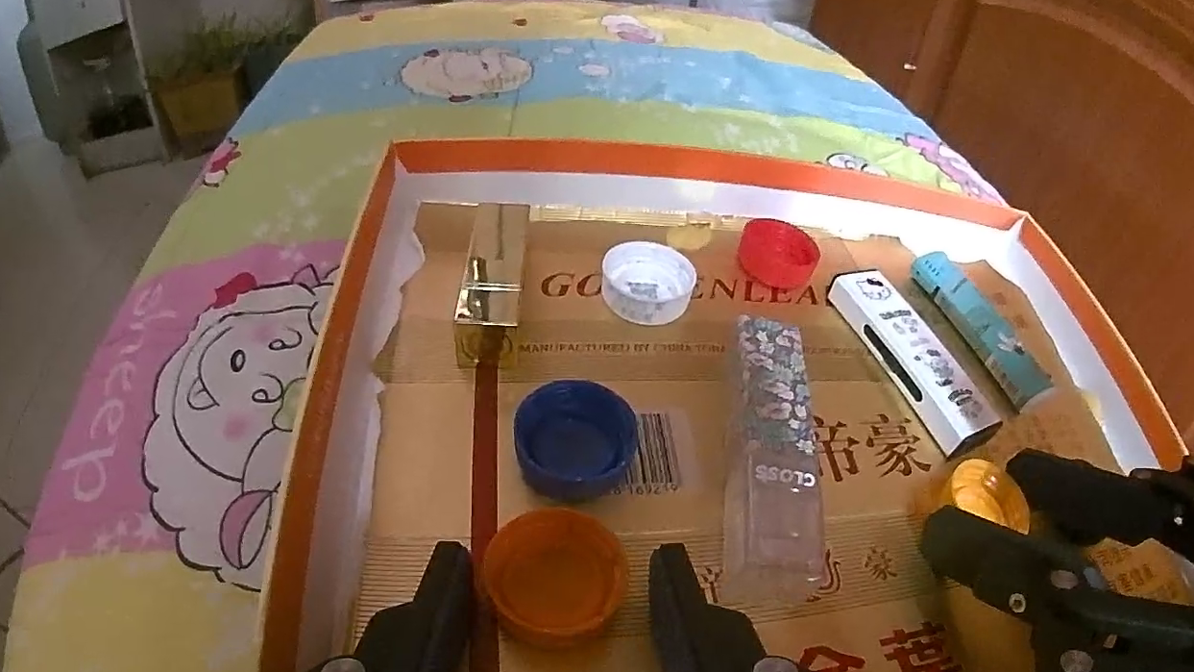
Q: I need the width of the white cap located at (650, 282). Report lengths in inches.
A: It's about 1.2 in across.
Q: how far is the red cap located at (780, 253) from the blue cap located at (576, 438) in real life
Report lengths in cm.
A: I'd say 11.5 cm.
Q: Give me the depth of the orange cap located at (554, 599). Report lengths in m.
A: 0.121 m or so.
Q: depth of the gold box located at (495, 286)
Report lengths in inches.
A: The camera is 6.7 in from the gold box located at (495, 286).
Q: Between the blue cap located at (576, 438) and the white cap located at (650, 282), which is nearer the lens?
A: Looks like the blue cap.
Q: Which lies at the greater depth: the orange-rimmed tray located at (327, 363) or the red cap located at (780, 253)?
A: The red cap is more distant.
